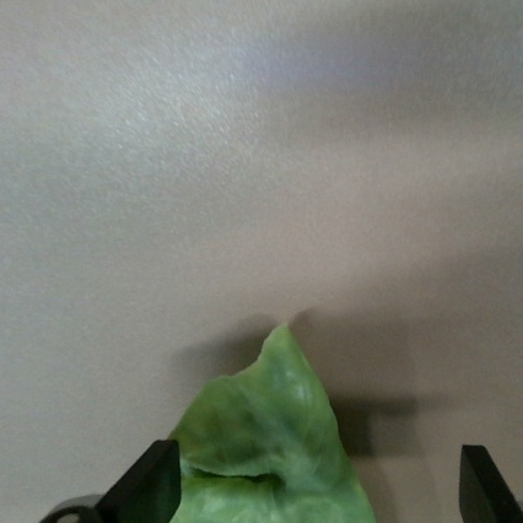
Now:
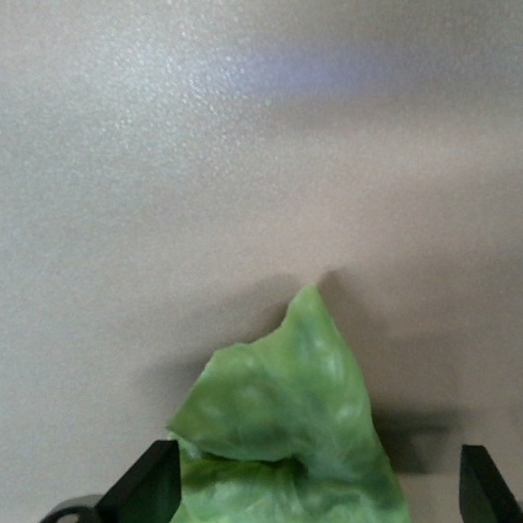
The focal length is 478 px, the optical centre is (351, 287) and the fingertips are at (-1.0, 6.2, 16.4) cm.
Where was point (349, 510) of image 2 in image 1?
[322, 518]
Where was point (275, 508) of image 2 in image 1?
[257, 518]
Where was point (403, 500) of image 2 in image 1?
[369, 508]
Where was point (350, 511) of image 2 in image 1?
[323, 519]
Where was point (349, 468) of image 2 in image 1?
[320, 481]
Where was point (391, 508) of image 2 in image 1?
[358, 516]
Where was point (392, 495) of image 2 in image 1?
[359, 504]
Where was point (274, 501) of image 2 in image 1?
[256, 512]
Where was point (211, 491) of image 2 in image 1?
[201, 505]
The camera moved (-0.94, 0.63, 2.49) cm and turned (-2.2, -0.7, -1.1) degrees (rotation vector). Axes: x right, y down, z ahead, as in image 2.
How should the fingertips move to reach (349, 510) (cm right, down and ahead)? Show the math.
Same point in image 1: (322, 518)
Lens distortion: small
With the camera's turn undone = (322, 518) rotated by (2.2, 0.7, 1.1) degrees = (324, 495)
Disparity in x = 324 - 349 = -25 px
Pixels from centre = 324 - 351 = -27 px
Depth = (focal length * move right - pixels from centre * move ahead) / disparity = (478 * (-0.94) - (-27) * 2.49) / (-25) = (-449.32 - (-67.23)) / (-25) = -382.09 / (-25) = 15.3 cm
Right of the camera = (x - centre x) * depth / focal length = (349 - 351) * 15.3 / 478 = -0.1 cm
Down from the camera = (y - centre y) * depth / focal length = (510 - 287) * 15.3 / 478 = 7.1 cm
From the fingertips = (right, down, depth) - fingertips = (-0.1, 7.1, 15.3) - (-1.0, 6.2, 16.4) = (0.9, 0.9, -1.1) cm
Would the fingertips close on that exact spot? yes
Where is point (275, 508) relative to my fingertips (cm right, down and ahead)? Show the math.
Same point in image 1: (257, 518)
Lens distortion: small
With the camera's turn undone = (257, 518) rotated by (2.2, 0.7, 1.1) degrees = (260, 494)
Disparity in x = 260 - 275 = -15 px
Pixels from centre = 260 - 351 = -91 px
Depth = (focal length * move right - pixels from centre * move ahead) / disparity = (478 * (-0.94) - (-91) * 2.49) / (-15) = (-449.32 - (-226.59)) / (-15) = -222.73 / (-15) = 14.8 cm
Right of the camera = (x - centre x) * depth / focal length = (275 - 351) * 14.8 / 478 = -2.4 cm
Down from the camera = (y - centre y) * depth / focal length = (508 - 287) * 14.8 / 478 = 6.8 cm
From the fingertips = (right, down, depth) - fingertips = (-2.4, 6.8, 14.8) - (-1.0, 6.2, 16.4) = (-1.4, 0.6, -1.6) cm
Would the fingertips close on that exact spot? yes
